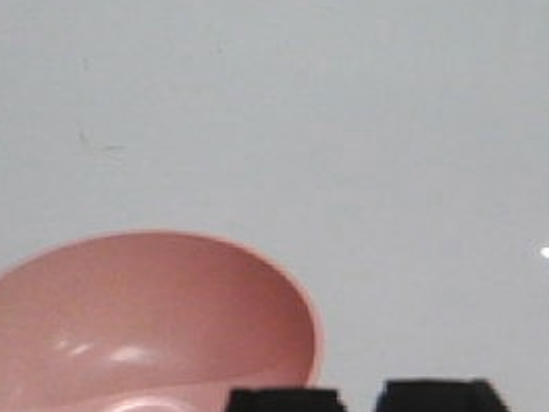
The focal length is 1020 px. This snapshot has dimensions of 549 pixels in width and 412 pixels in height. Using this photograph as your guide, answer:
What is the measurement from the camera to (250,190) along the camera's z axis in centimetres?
54.3

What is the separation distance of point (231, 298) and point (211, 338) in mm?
18

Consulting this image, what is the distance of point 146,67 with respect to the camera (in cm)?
65.9

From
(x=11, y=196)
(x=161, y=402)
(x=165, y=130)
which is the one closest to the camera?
(x=161, y=402)

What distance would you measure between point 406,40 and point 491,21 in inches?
2.84

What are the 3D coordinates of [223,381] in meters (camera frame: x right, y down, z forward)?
(-0.020, 0.069, 0.406)

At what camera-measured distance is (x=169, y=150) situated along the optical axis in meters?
0.577

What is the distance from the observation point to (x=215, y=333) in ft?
1.338

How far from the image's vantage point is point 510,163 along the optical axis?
565 millimetres

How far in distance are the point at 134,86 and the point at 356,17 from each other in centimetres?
17.9

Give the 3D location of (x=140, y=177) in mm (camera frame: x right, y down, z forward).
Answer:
(-71, -15, 553)

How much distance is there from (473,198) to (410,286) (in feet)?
0.276

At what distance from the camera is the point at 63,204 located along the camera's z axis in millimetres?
532

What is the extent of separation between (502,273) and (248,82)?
0.231 meters

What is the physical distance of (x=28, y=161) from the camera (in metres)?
0.565

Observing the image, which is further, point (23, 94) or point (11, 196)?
point (23, 94)

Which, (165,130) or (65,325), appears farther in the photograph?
(165,130)

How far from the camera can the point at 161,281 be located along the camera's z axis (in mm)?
413

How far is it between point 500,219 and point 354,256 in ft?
0.274

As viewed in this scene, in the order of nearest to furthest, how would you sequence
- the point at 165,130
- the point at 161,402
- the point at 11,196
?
the point at 161,402 → the point at 11,196 → the point at 165,130

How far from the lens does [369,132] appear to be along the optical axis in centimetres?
59.4

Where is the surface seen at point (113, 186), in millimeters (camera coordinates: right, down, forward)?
(-85, -11, 547)
